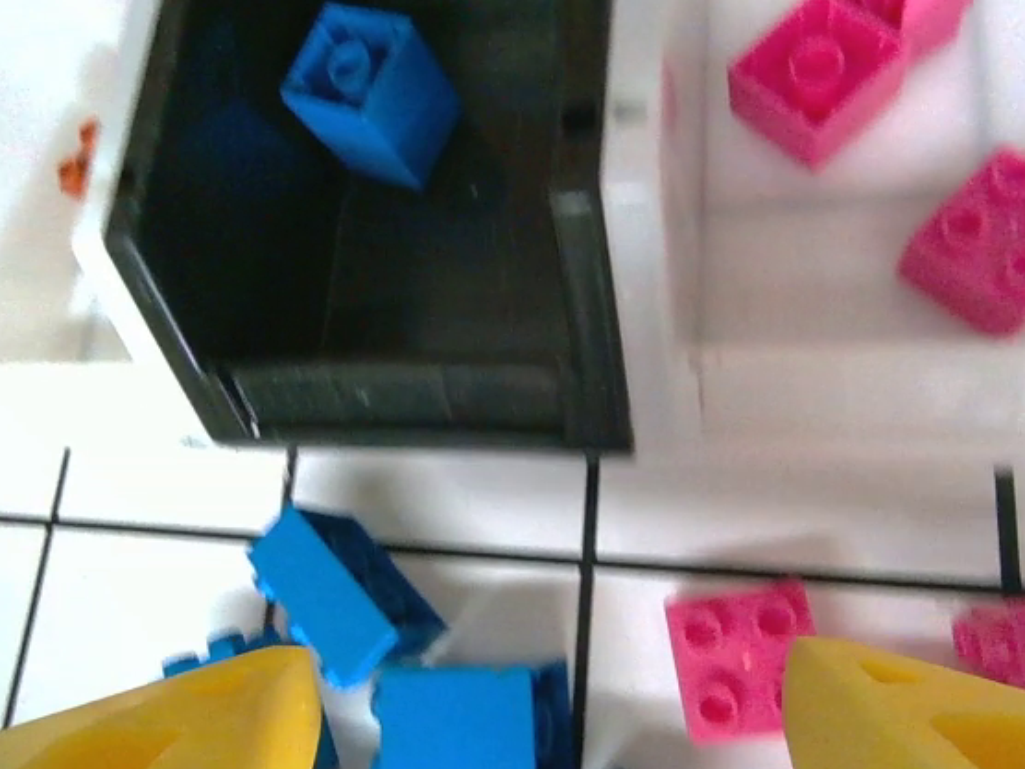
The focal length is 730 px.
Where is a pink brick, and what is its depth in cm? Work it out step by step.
Pixel: (729, 640)
Opposite edges: (735, 596), (760, 732)
Size in pixels = √((760 - 735)² + (732 - 596)²) = 138 px
True size ≈ 2.9 cm
Distance from the camera = focal length × true size / size in pixels = 730 × 2.9 / 138 = 15.3 cm
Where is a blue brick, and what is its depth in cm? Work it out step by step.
Pixel: (476, 738)
Opposite edges: (380, 747), (570, 738)
Size in pixels = √((570 - 380)² + (747 - 738)²) = 190 px
True size ≈ 4.6 cm
Distance from the camera = focal length × true size / size in pixels = 730 × 4.6 / 190 = 17.7 cm
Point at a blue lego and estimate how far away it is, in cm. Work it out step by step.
Pixel: (365, 83)
Opposite edges: (299, 54), (453, 130)
Size in pixels = √((453 - 299)² + (130 - 54)²) = 172 px
True size ≈ 5.0 cm
Distance from the camera = focal length × true size / size in pixels = 730 × 5.0 / 172 = 21.2 cm
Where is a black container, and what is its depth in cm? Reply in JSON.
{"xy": [323, 305], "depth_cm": 23.6}
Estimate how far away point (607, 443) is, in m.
0.168
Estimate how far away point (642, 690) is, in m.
0.185
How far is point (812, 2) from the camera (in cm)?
18.6
